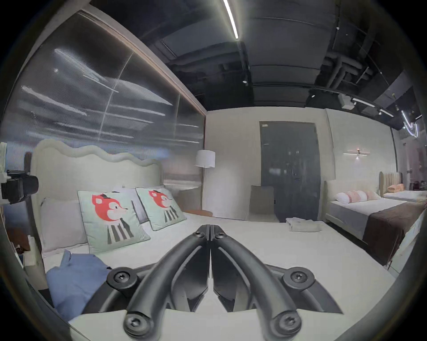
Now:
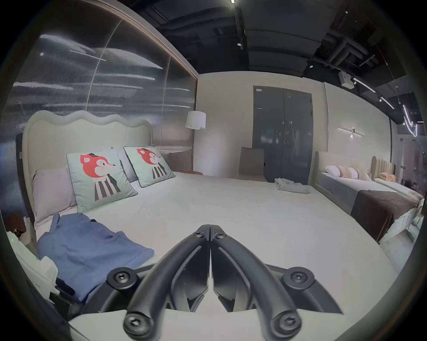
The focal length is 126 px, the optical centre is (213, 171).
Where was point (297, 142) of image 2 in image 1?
[305, 174]
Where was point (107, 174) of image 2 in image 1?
[119, 218]
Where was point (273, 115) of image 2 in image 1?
[280, 150]
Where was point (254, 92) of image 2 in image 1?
[260, 128]
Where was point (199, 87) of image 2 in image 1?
[207, 124]
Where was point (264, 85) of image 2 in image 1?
[270, 120]
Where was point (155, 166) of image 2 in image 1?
[167, 210]
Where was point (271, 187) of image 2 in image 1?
[283, 227]
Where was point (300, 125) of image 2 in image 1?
[307, 156]
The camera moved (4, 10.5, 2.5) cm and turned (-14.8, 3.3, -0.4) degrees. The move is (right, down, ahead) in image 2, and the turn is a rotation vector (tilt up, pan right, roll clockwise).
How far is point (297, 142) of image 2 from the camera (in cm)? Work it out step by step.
Same point in image 1: (305, 174)
Lens distortion: too large to triangulate
Depth by eye ≈ 235.8 cm
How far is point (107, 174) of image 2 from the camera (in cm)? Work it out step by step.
Same point in image 1: (119, 218)
Lens distortion: too large to triangulate
Depth by eye ≈ 58.7 cm
